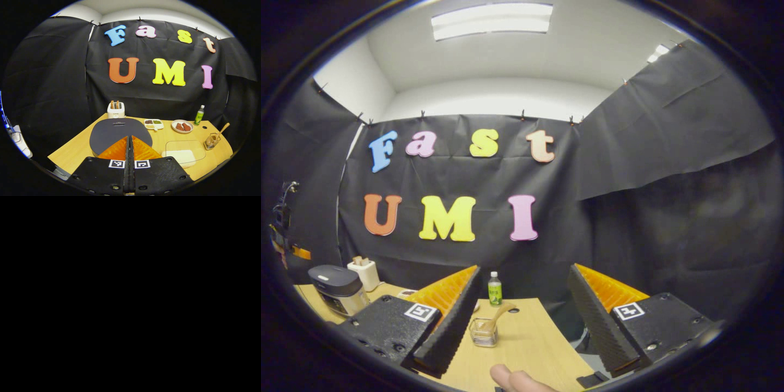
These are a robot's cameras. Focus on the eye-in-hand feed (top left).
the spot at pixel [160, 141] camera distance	44.0 centimeters
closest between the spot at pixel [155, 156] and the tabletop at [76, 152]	The spot at pixel [155, 156]
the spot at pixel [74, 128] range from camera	79.4 centimeters
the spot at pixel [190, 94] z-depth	69.9 centimeters
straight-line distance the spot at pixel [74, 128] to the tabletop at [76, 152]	63.9 centimeters
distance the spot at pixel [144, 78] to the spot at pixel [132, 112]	39.8 centimeters
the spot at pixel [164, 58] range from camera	70.6 centimeters
